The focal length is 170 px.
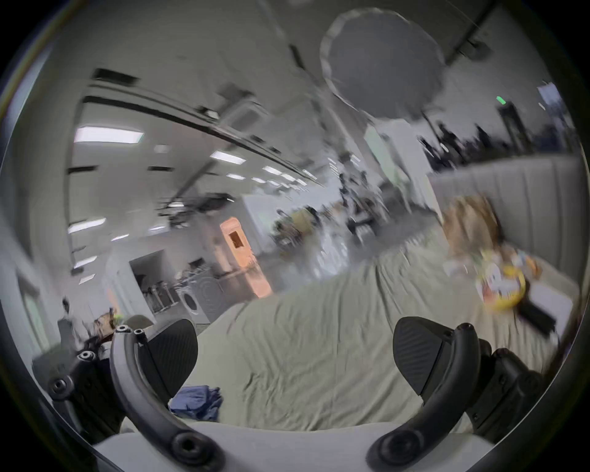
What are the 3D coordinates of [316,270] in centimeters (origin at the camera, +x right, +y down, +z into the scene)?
(39.6, 63.1, 313.0)

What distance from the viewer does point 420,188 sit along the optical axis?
2.82 metres

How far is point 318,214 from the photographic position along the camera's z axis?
803.5 cm

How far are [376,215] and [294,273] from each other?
2690mm

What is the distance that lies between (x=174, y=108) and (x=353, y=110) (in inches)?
222.57

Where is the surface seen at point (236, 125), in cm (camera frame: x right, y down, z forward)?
(-125.3, -233.6, 308.5)

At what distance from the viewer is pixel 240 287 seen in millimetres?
4566

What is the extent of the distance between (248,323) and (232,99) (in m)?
3.66

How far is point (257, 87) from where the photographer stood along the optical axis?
13.447 feet

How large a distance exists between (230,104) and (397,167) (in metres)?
3.66

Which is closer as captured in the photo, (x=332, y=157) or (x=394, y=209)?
(x=394, y=209)

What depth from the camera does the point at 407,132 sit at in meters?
2.08

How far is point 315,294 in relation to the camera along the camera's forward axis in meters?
1.04

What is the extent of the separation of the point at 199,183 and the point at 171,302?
18.392ft

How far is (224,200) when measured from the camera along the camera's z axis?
7525mm

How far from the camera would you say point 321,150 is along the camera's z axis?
25.194ft

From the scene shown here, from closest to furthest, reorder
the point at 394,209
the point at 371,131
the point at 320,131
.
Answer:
the point at 371,131 → the point at 394,209 → the point at 320,131

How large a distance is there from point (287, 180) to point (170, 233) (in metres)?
6.05

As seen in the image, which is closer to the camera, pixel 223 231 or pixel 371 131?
pixel 371 131

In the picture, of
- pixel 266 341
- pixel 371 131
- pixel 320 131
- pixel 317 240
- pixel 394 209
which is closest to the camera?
pixel 266 341

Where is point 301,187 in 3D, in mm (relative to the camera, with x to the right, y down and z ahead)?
(309, -2285, 7956)

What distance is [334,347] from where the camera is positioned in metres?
0.54

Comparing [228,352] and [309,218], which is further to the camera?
[309,218]
